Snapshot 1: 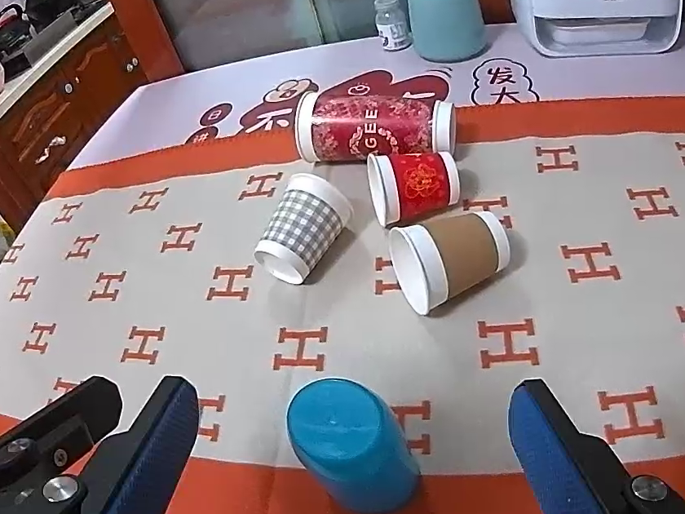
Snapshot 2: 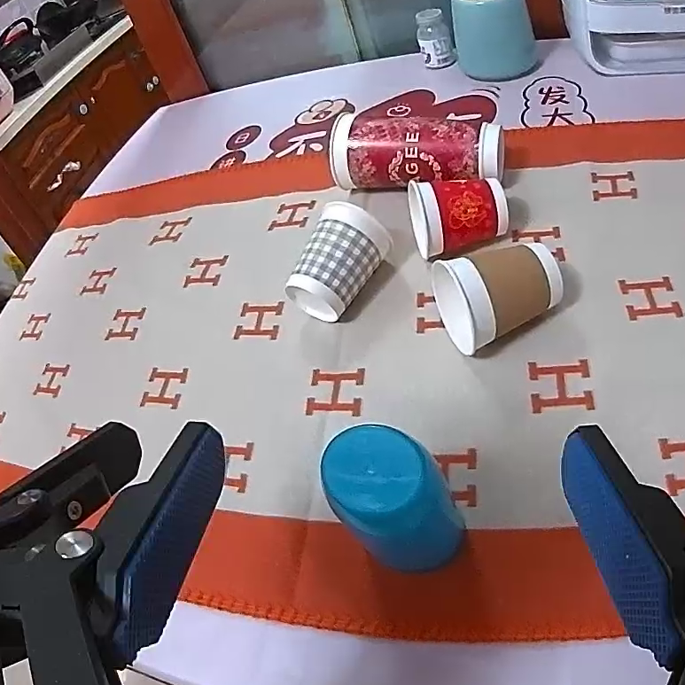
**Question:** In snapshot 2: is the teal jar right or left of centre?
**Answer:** Right.

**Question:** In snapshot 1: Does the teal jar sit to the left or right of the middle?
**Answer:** Right.

